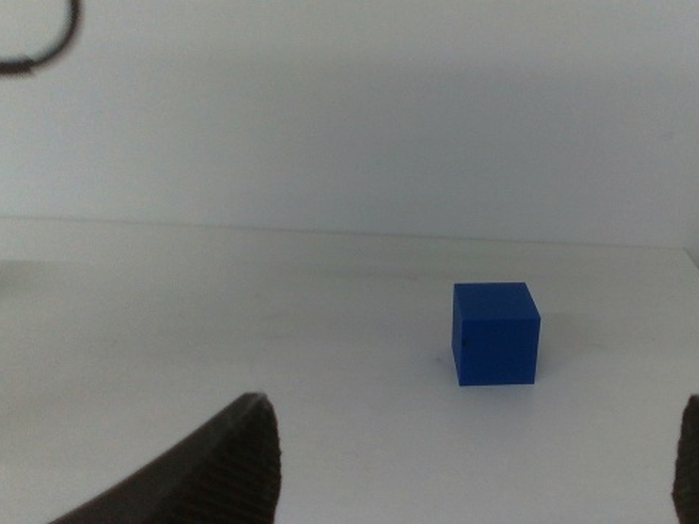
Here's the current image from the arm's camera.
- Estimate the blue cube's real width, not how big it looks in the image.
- About 54 millimetres across.
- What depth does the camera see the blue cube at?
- Depth: 409 millimetres.
